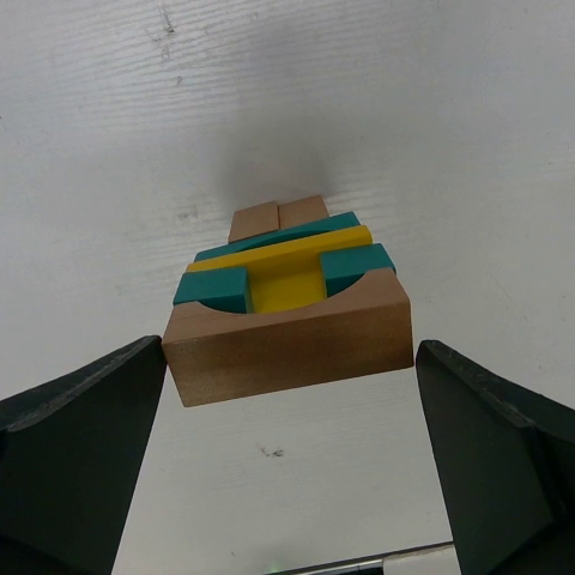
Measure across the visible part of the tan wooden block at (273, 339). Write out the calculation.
Real span ≈ 7.4 cm
Edges: (166, 358), (410, 315)
Span in pixels = √((410 − 166)² + (358 − 315)²) = 248 px
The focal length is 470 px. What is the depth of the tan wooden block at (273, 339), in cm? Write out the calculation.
Depth = focal length × real span / span in pixels = 470 × 7.4 / 248 = 14.0 cm
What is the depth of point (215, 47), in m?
0.222
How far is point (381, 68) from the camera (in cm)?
23.2
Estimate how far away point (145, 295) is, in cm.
27.8
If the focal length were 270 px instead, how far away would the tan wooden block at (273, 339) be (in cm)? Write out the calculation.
Depth = focal length × real span / span in pixels = 270 × 7.4 / 248 = 8.1 cm
